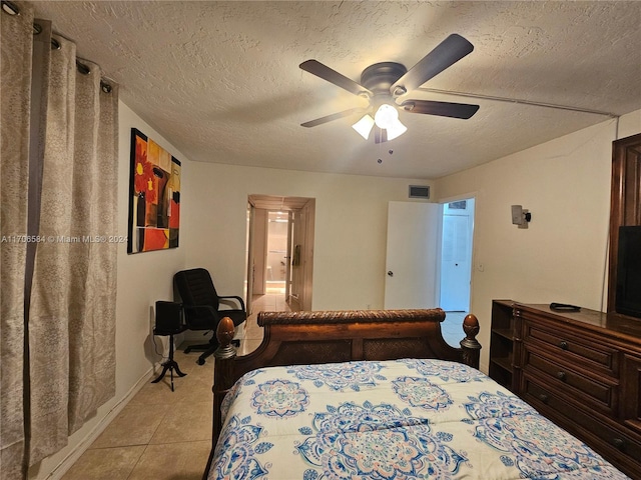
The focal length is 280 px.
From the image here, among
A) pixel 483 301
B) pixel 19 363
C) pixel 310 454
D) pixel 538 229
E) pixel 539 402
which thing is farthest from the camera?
pixel 483 301

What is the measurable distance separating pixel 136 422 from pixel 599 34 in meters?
3.56

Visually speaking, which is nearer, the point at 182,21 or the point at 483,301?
the point at 182,21

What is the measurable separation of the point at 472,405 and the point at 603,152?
223 centimetres

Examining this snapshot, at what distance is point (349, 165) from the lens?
368 cm

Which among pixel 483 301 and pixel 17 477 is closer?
pixel 17 477

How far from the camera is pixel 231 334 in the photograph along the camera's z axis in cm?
160

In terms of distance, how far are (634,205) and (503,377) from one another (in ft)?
5.48

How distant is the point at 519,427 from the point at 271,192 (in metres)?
3.48

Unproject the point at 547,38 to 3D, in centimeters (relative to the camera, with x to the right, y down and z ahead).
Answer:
(103, -91, 127)

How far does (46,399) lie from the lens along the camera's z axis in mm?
1320

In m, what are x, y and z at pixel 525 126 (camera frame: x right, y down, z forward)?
(1.65, -0.91, 2.26)

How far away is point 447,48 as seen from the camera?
3.34ft

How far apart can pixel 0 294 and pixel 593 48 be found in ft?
9.10

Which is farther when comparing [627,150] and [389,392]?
[627,150]

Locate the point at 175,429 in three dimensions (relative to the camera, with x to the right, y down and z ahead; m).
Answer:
(-1.06, 1.38, 2.05)

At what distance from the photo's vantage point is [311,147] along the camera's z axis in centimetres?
295

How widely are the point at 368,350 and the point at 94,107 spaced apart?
84.1 inches

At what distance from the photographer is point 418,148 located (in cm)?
290

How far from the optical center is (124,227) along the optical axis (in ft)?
7.06

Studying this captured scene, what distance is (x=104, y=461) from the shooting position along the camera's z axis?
1.73 metres

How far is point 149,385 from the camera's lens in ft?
8.55

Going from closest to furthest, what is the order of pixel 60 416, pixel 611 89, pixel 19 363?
pixel 19 363, pixel 60 416, pixel 611 89
